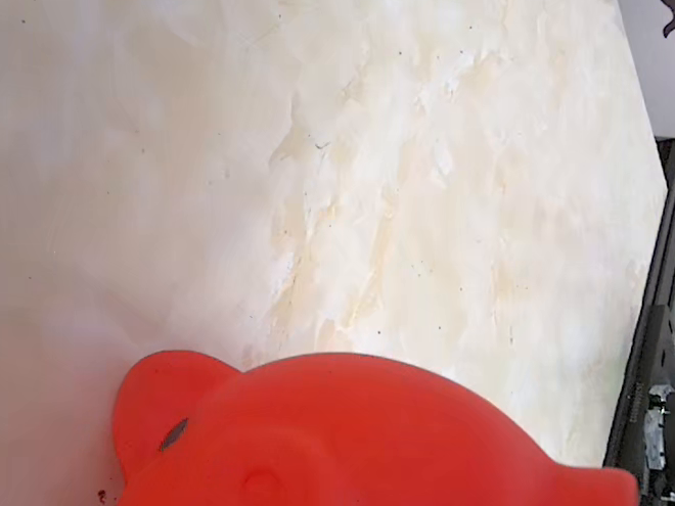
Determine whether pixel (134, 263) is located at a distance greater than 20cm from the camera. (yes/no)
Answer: No
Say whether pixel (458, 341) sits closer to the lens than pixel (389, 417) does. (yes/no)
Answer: No
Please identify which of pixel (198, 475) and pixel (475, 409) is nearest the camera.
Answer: Pixel (198, 475)
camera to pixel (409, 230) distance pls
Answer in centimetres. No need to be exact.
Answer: Approximately 28cm
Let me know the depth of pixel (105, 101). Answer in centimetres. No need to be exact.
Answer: Approximately 17cm
